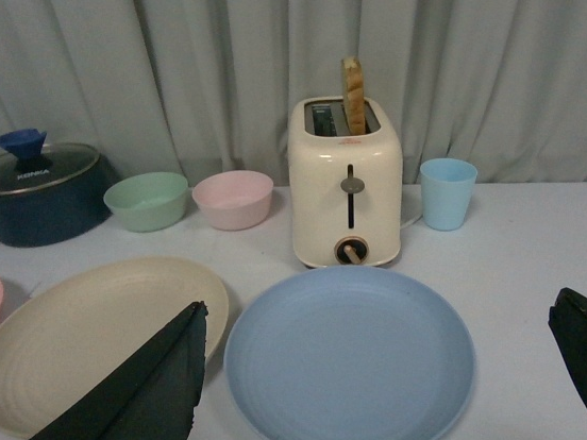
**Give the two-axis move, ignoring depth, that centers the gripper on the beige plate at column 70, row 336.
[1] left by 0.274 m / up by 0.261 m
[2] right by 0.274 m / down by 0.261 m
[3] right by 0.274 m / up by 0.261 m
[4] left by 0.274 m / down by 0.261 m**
4

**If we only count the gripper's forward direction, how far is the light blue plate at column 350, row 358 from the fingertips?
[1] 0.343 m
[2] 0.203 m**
2

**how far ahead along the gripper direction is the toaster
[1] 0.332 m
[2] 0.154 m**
1

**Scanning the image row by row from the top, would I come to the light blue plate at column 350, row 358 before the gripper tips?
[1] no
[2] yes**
1

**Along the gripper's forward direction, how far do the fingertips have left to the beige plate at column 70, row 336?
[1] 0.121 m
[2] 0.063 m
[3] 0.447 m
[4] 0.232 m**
4

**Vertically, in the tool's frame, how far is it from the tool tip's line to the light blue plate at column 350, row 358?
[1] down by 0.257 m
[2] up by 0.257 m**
1

